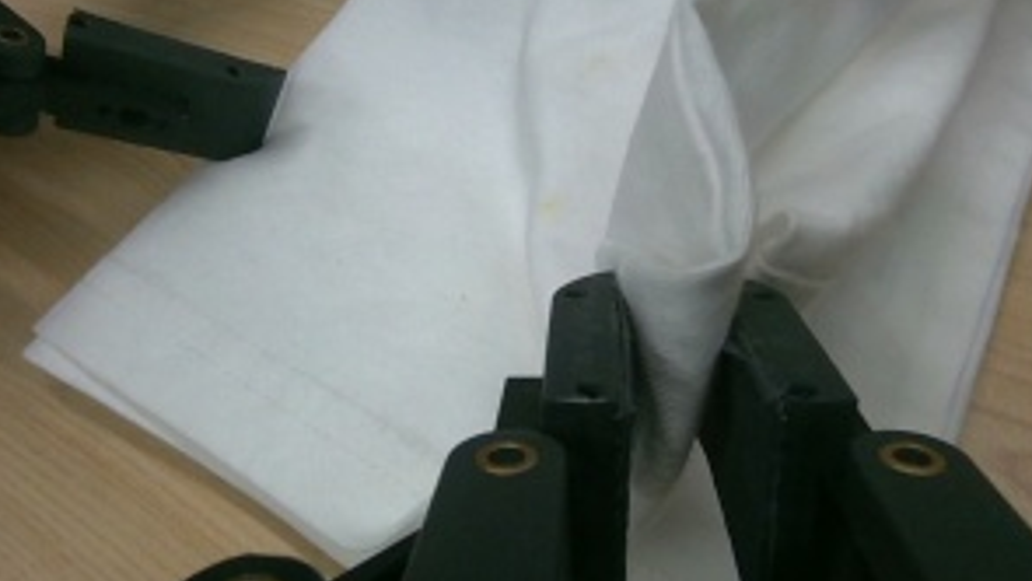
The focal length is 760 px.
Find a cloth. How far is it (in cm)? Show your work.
Location: (589, 85)
Opposite edges: (311, 48), (979, 344)
Size in the image = √((979 − 311)² + (344 − 48)²) = 731 px
Real size ≈ 16.2 cm
Depth = focal length × real size ÷ size in the image = 760 × 16.2 ÷ 731 = 16.8 cm
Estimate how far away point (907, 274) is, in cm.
13.4
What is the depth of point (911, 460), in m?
0.068
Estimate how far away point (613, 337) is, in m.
0.087
